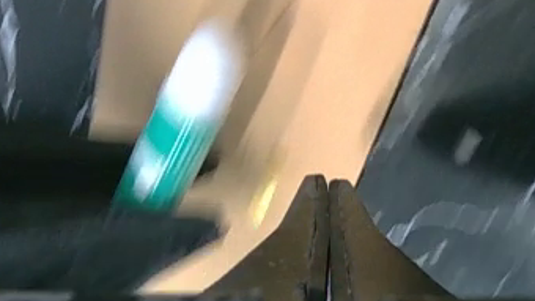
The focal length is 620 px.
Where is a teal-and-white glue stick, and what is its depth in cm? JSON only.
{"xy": [197, 92], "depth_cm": 15.4}
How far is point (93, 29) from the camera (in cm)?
22.5
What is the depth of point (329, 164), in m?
0.180
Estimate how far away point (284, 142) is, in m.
0.188
